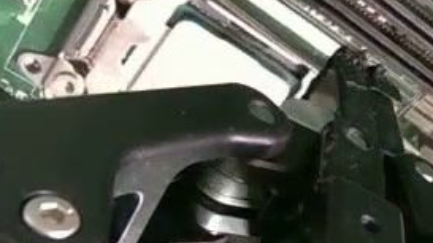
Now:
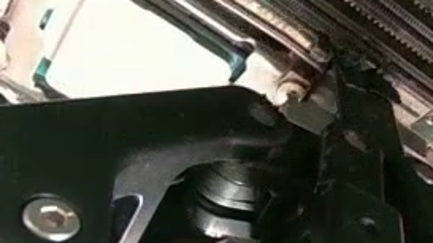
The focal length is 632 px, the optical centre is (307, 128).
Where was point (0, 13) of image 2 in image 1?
[86, 52]
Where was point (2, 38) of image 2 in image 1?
[83, 74]
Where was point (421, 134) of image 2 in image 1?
out of view
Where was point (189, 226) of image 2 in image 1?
on the gripper
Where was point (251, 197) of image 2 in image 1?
moved
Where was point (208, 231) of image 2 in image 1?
moved
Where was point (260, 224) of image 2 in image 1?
on the gripper
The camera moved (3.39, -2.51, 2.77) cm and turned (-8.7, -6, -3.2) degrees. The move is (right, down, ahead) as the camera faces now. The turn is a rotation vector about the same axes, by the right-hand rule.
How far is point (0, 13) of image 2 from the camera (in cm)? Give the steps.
Same point in image 1: (86, 52)
Lens distortion: small
Corrected for the turn = (86, 52) rotated by (8.7, 6, 3.2) degrees = (160, -55)
Parallax in x = 160 − 0 = 160 px
Pixels from centre = 160 − 307 = -147 px
Depth = (focal length × move right − pixels from centre × move ahead) / parallax = (632 × 3.39 − (-147) × 2.77) / 160 = (2142.48 − (-407.19)) / 160 = 2549.67 / 160 = 15.9 cm
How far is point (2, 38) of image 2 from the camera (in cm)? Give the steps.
Same point in image 1: (83, 74)
Lens distortion: small
Corrected for the turn = (83, 74) rotated by (8.7, 6, 3.2) degrees = (156, -32)
Parallax in x = 156 − 2 = 154 px
Pixels from centre = 156 − 307 = -151 px
Depth = (focal length × move right − pixels from centre × move ahead) / parallax = (632 × 3.39 − (-151) × 2.77) / 154 = (2142.48 − (-418.27)) / 154 = 2560.75 / 154 = 16.6 cm
